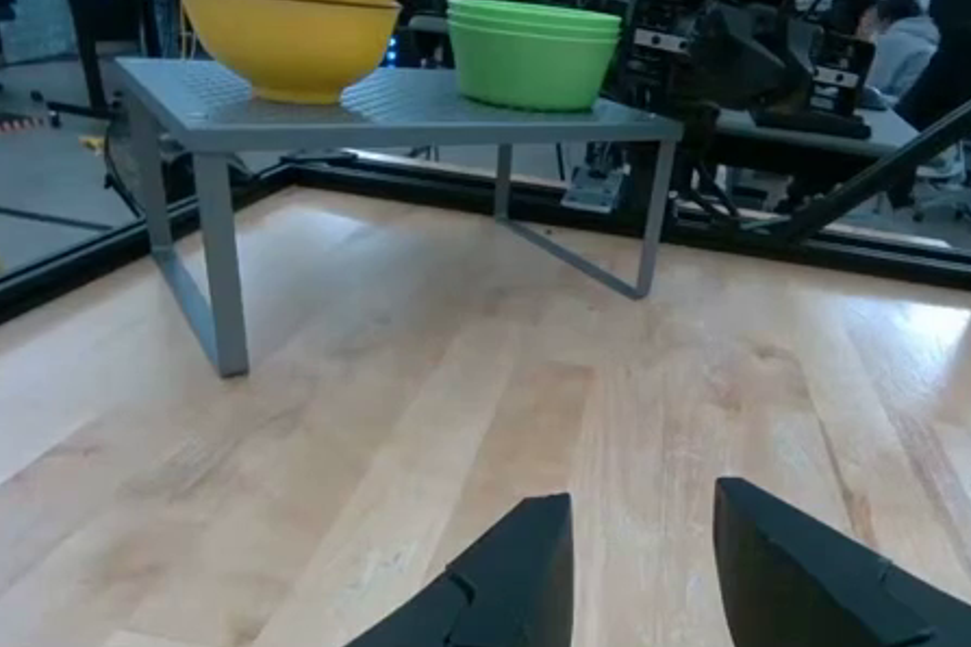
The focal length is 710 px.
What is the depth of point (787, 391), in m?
0.444
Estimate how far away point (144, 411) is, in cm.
35.0
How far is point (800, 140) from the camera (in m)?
0.918
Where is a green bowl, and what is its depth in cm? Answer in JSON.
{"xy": [524, 70], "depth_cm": 44.1}
